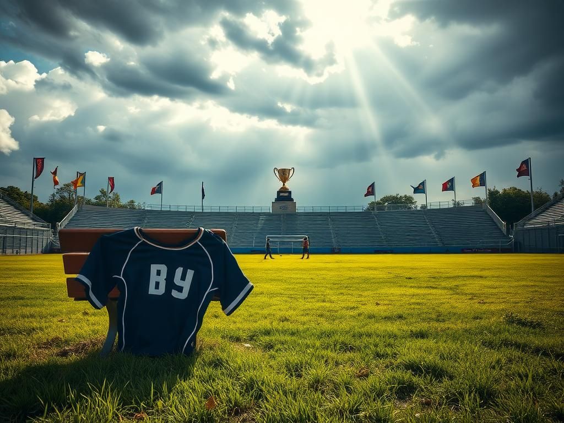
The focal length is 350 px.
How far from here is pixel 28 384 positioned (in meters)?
2.63

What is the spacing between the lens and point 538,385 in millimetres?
2574

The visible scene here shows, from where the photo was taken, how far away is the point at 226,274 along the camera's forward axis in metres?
3.57

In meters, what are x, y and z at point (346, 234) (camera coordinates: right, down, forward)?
(10.00, 3.53, 53.44)

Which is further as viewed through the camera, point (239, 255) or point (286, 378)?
point (239, 255)

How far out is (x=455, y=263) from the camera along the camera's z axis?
765 inches

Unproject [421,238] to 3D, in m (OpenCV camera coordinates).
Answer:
(20.42, 3.91, 50.56)

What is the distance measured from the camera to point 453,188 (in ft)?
162

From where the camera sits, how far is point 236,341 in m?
4.05

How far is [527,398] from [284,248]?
48170 millimetres

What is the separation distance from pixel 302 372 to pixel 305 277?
8.72 m

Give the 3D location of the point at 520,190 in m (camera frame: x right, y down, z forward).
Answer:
(49.12, -4.25, 71.12)

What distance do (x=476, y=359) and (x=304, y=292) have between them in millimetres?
5147

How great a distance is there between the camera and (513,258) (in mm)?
26203

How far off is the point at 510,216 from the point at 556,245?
35550 millimetres

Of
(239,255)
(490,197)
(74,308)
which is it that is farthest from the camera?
(490,197)

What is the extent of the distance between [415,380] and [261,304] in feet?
13.2

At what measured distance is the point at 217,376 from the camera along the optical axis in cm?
285

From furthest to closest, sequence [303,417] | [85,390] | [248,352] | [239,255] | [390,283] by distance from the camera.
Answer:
[239,255] → [390,283] → [248,352] → [85,390] → [303,417]

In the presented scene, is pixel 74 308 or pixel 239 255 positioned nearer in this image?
pixel 74 308

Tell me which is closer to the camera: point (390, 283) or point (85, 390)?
point (85, 390)

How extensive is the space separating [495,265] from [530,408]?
17.2 meters

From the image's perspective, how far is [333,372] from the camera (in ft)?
9.54
